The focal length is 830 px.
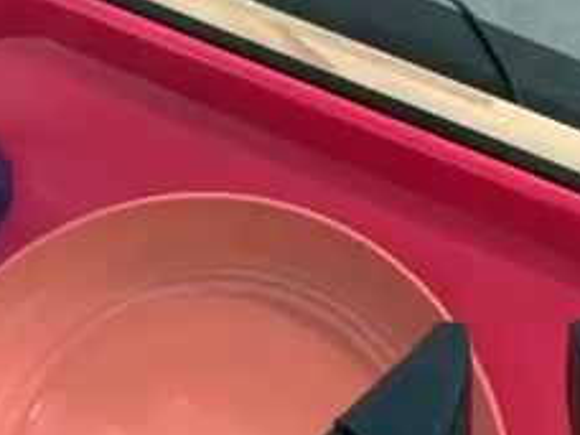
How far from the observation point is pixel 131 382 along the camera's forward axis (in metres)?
0.372

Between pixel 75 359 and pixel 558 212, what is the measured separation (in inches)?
8.60

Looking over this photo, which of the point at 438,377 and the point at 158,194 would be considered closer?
the point at 438,377

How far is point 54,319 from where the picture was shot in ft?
1.242

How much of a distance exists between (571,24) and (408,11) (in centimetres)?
49.3

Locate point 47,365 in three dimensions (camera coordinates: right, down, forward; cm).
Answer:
(-10.2, 6.3, 37.9)

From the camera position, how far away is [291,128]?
0.386 meters

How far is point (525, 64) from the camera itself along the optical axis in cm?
82.6

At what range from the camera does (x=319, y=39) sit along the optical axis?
40.3 centimetres

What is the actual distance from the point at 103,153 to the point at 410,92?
14.7 centimetres

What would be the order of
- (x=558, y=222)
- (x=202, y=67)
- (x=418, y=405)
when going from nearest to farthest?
(x=418, y=405) → (x=558, y=222) → (x=202, y=67)

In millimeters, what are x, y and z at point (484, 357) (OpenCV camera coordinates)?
(84, 61, 348)

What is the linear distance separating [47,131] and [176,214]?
0.310ft

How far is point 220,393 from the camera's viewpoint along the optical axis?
36.3cm

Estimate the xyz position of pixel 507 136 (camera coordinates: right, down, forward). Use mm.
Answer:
(99, -37, 364)

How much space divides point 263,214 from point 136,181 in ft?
0.260

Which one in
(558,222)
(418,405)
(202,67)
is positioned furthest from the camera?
(202,67)

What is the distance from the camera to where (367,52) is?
0.397 m

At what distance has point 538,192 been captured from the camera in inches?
13.47

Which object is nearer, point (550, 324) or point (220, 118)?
point (550, 324)

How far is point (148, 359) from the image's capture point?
14.68 inches

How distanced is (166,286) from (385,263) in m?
0.102

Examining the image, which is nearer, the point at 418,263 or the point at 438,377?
the point at 438,377
